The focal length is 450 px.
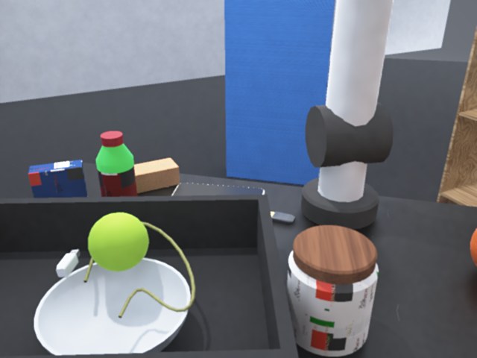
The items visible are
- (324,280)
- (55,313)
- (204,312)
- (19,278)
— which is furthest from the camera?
(19,278)

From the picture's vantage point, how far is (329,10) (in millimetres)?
1715

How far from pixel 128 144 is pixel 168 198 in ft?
6.706

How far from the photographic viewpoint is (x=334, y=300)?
1.283ft

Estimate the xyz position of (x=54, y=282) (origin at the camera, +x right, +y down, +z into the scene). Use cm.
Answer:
(-21.5, 12.1, 52.1)

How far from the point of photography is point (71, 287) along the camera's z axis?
0.464 metres

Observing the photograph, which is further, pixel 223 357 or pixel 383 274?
pixel 383 274

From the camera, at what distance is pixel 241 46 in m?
1.857

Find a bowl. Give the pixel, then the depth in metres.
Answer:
(100, 303), 0.476 metres

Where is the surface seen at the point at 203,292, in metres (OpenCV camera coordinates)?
(-0.040, 0.129, 0.506)

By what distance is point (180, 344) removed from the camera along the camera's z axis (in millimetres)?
438

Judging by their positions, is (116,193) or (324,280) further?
(116,193)

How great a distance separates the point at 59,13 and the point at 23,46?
34.2 centimetres

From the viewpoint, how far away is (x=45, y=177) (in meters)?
0.621

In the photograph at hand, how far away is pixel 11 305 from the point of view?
0.487 metres

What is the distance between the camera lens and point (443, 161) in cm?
230.9

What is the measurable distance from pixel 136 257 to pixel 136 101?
2.960 metres

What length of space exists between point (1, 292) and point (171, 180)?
12.23 inches

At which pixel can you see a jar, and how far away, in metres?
(332, 289), 0.389 metres
